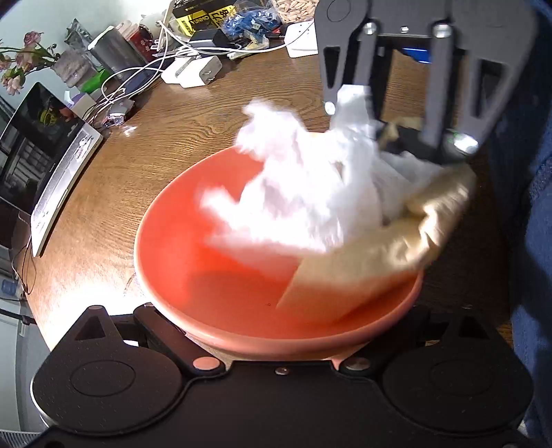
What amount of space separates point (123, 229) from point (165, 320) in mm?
250

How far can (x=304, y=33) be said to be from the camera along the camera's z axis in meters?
0.271

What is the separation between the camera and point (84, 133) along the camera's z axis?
0.456m

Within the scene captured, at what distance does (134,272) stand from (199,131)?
0.605ft

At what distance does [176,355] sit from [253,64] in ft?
1.244

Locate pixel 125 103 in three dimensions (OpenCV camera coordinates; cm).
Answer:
(-30.1, -23.7, 38.6)

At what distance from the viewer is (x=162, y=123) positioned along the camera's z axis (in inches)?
13.30

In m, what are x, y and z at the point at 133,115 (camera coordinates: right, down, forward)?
(-0.284, -0.215, 0.400)

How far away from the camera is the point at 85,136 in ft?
1.446

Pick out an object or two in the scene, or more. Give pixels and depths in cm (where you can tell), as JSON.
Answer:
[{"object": "round salmon-orange ceramic bowl", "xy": [221, 276]}, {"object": "brown wooden table", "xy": [179, 124], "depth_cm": 31.8}, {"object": "crumpled white-and-beige paper wad", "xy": [311, 203]}]

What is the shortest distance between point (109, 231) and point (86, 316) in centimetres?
26.6

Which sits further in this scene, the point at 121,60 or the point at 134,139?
the point at 121,60

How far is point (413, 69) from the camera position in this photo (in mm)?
226

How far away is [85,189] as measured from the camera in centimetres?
36.5

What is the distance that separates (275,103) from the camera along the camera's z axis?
0.875ft

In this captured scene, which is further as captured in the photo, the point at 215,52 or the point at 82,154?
the point at 82,154

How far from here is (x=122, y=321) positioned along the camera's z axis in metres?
0.079

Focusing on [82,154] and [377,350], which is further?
[82,154]
